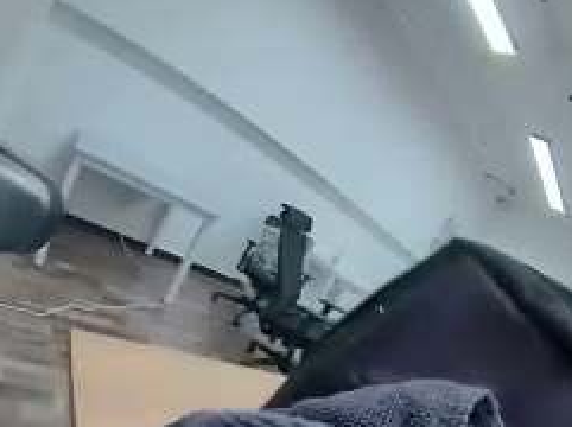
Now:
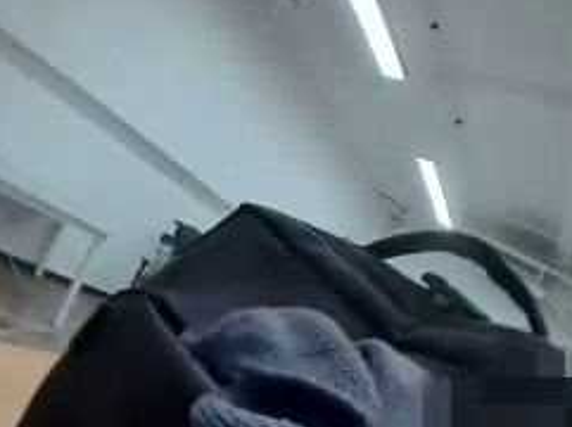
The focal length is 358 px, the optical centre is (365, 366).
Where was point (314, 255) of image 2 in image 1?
[550, 316]
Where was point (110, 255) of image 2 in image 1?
[218, 235]
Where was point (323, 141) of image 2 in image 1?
[428, 120]
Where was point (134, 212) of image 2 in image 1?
[241, 194]
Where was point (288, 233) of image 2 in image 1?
[518, 286]
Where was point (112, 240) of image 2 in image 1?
[221, 221]
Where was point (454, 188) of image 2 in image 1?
[567, 169]
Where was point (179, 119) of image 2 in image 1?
[282, 102]
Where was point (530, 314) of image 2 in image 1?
out of view
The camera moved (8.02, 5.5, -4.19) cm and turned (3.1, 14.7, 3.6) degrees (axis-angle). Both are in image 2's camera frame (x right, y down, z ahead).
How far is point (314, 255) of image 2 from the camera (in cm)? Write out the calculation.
In image 1: (550, 316)
Lens distortion: too large to triangulate
Depth ≈ 23.5 cm
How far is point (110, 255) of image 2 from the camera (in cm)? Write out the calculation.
In image 1: (218, 235)
Lens distortion: too large to triangulate
Depth ≈ 285.9 cm
